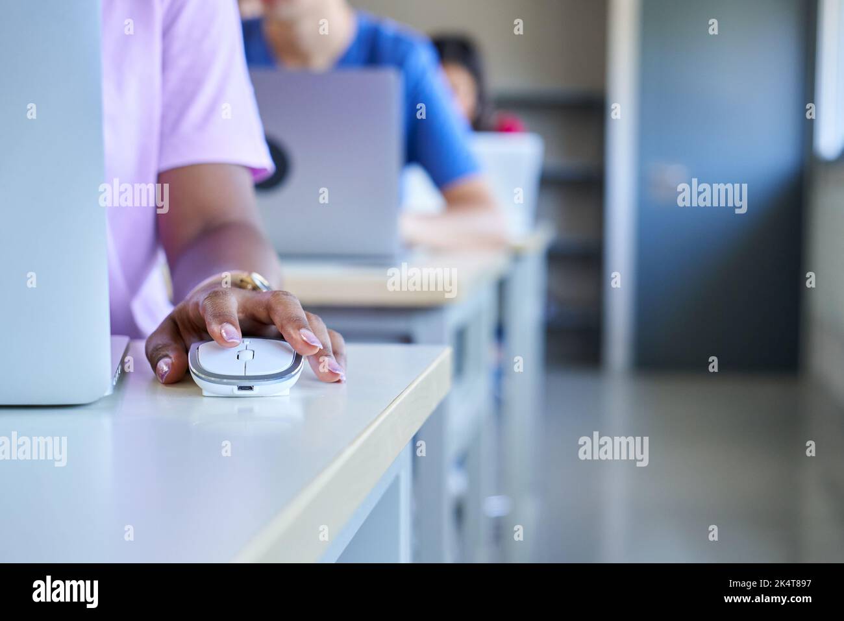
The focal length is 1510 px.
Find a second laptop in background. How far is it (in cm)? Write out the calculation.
Position in the image: (332, 162)
Edge pixels: (325, 73), (338, 255)
Size in the image = sqrt((338 - 325)^2 + (255 - 73)^2) = 182 px
True size ≈ 19.2 cm
Distance from the camera = focal length * true size / size in the image = 1510 * 19.2 / 182 = 159.3 cm
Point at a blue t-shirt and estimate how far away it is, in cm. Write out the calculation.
Position in the image: (419, 89)
Edge pixels: (248, 19), (478, 166)
Size in the image = sqrt((478 - 248)^2 + (166 - 19)^2) = 273 px
True size ≈ 37.0 cm
Distance from the camera = focal length * true size / size in the image = 1510 * 37.0 / 273 = 204.7 cm
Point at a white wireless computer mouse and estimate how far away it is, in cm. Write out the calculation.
Position in the image: (245, 368)
Edge pixels: (189, 367), (303, 367)
Size in the image = 303 - 189 = 114 px
True size ≈ 7.1 cm
Distance from the camera = focal length * true size / size in the image = 1510 * 7.1 / 114 = 94.0 cm
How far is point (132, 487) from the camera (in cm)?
82.6
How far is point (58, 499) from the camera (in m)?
0.82
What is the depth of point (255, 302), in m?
0.98
